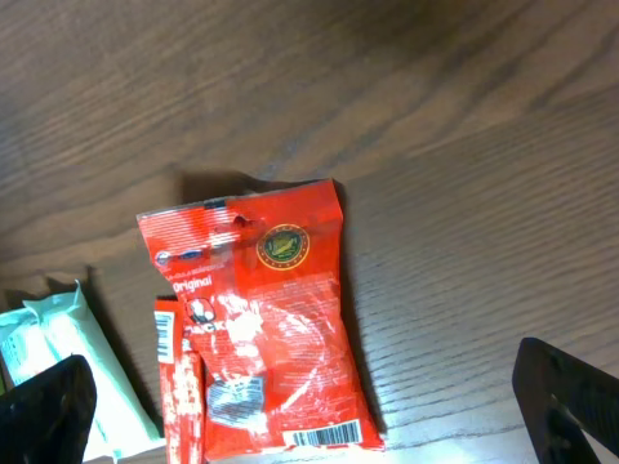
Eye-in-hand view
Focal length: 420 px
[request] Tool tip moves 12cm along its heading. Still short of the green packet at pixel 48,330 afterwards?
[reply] yes
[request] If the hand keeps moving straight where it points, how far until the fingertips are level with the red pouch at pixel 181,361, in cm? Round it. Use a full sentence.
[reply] Only counting the approach direction, the red pouch at pixel 181,361 is forward of the fingertip plane by 14cm.
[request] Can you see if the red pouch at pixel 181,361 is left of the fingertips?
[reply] yes
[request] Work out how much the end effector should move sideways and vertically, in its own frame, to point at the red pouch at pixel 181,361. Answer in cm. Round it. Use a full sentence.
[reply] Aligning the claw with the red pouch at pixel 181,361 in the gripper frame takes 7cm left and 12cm down.
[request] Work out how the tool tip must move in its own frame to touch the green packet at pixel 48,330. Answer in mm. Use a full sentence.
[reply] The TCP reaches the green packet at pixel 48,330 after a tool-frame translation of 162mm left, 102mm down and 148mm forward.
